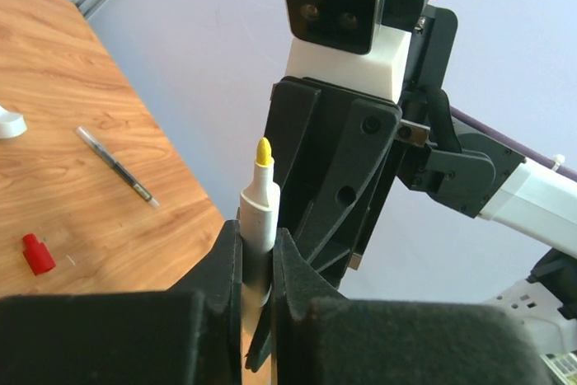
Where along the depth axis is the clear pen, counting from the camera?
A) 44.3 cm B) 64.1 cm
A)
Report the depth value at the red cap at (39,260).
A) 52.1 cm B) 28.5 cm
B)
